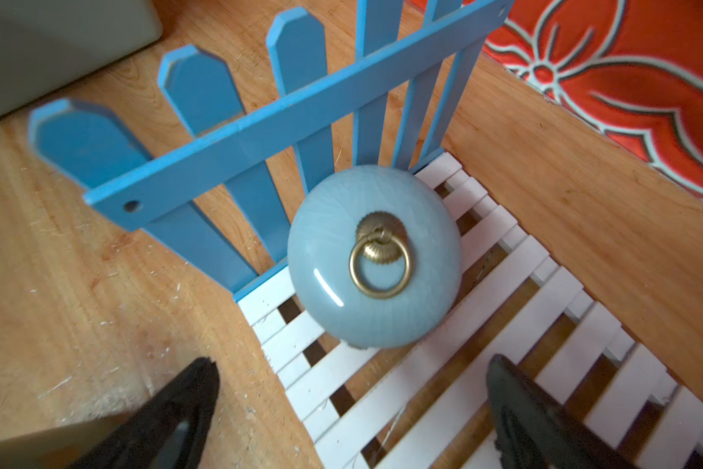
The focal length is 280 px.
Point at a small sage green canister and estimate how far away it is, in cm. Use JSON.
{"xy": [373, 238], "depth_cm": 11.4}
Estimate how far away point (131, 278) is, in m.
0.224
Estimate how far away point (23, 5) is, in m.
0.242
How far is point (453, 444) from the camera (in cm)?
17.9
